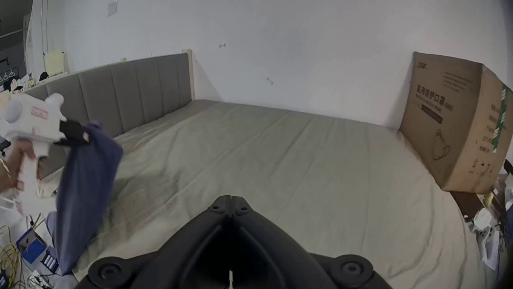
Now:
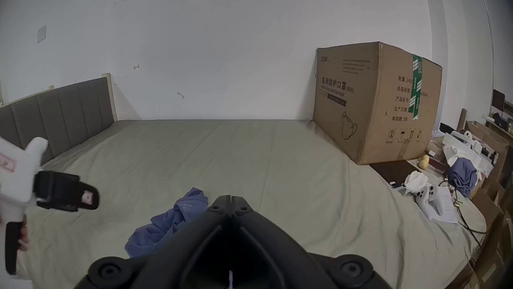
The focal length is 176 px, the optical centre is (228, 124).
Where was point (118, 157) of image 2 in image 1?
[202, 142]
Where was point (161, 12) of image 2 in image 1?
out of view
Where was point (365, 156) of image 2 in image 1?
[450, 183]
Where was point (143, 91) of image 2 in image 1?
[227, 72]
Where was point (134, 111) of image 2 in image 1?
[216, 92]
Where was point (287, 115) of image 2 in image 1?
[376, 119]
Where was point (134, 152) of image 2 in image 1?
[221, 138]
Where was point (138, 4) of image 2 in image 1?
out of view
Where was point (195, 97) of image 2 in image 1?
[285, 85]
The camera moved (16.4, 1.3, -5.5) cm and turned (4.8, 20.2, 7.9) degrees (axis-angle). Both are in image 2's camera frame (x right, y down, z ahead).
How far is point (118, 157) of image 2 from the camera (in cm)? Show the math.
Match in image 1: (202, 142)
Lens distortion: too large to triangulate
Depth: about 67.5 cm
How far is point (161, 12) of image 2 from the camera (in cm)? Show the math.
Match in image 1: out of view, so can't triangulate
Depth: about 98.2 cm
